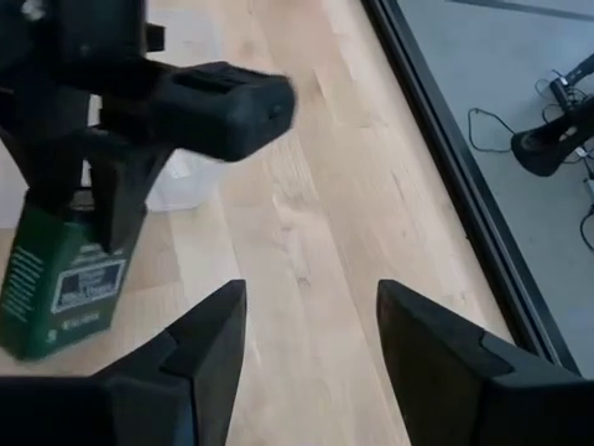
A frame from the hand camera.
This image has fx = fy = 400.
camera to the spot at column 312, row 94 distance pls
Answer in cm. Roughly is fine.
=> 44 centimeters
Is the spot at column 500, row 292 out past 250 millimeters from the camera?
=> yes
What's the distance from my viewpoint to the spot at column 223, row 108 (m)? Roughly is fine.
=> 0.13 meters
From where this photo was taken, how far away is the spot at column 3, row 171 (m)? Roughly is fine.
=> 0.29 meters
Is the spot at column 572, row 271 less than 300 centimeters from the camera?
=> yes
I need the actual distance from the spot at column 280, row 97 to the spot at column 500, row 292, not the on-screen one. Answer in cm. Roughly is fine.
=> 36 centimeters
